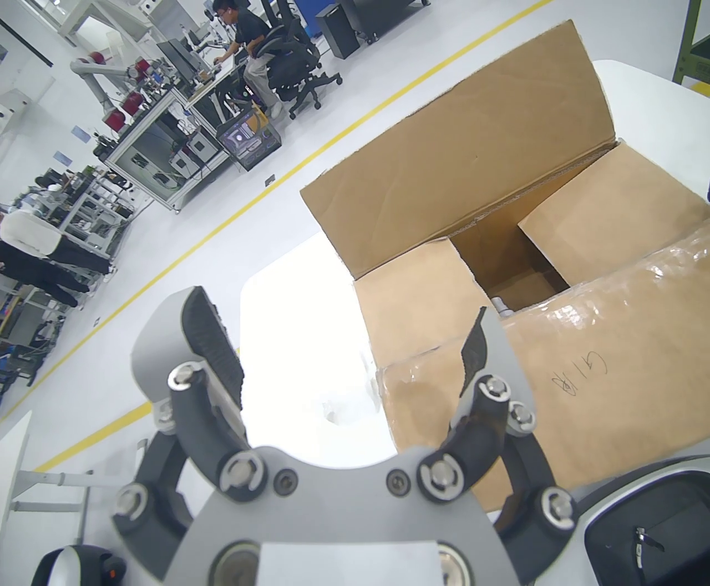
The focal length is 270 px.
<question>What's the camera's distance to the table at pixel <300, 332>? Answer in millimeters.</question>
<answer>About 548 millimeters</answer>
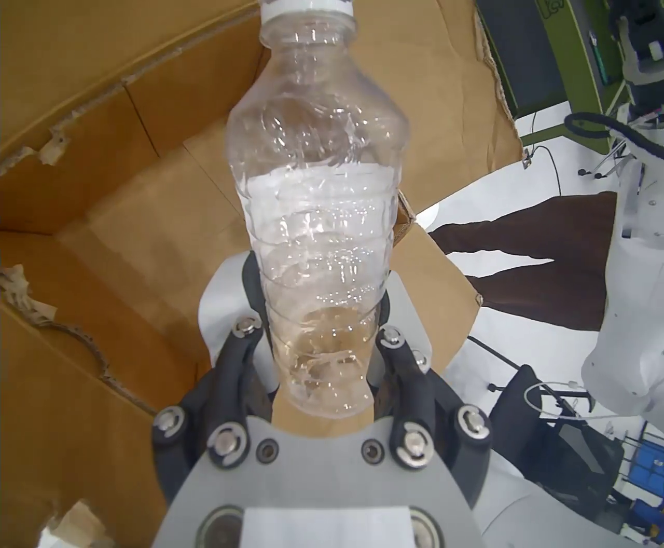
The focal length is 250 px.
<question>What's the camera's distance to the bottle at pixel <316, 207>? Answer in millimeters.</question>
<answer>About 84 millimeters</answer>
